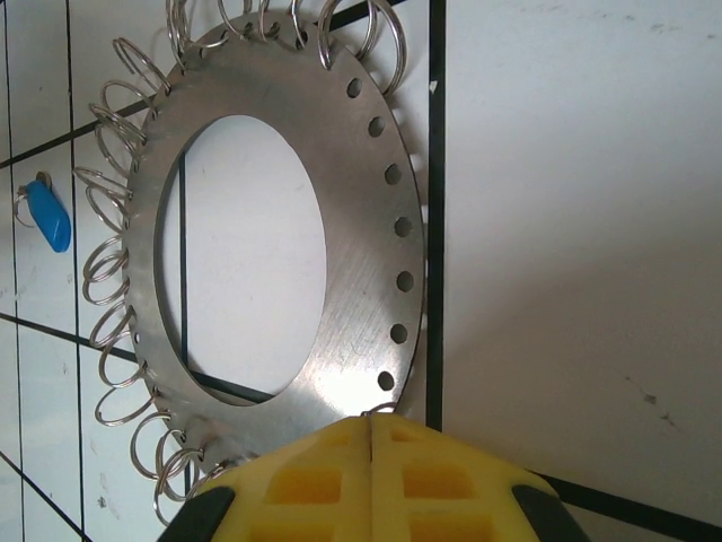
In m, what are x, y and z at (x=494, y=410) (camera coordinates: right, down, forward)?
(0.026, 0.026, 0.087)

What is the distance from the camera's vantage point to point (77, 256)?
0.710ft

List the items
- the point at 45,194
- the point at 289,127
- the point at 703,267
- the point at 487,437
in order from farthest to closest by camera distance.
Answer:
the point at 45,194 > the point at 289,127 > the point at 487,437 > the point at 703,267

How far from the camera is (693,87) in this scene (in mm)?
66

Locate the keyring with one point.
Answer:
[393,87]

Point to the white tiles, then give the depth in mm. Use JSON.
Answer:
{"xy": [564, 203], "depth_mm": 78}

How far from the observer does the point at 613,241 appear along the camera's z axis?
7.3 centimetres

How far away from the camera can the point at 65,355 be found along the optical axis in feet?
0.76

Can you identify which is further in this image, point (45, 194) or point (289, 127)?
point (45, 194)

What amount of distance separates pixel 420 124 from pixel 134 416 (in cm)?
16.3

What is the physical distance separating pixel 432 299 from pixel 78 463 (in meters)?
0.23

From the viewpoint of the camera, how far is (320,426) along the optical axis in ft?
0.37

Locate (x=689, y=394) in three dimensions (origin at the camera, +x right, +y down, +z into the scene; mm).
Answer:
(51, 18, 68)

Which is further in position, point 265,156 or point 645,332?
point 265,156

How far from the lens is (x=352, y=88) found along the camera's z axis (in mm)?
106

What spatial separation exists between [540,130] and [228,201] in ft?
0.31

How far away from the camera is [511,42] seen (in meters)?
0.08

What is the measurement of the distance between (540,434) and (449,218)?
4.5 cm

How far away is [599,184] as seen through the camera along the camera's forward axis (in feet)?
0.24

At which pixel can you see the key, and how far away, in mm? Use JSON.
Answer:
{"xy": [47, 216], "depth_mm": 228}
